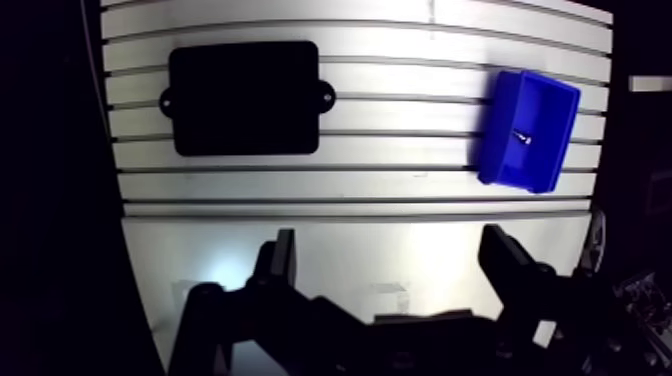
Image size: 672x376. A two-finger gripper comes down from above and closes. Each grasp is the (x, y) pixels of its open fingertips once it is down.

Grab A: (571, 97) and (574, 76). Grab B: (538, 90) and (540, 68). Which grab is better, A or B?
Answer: B

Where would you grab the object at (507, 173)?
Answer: [[489, 100], [518, 124]]

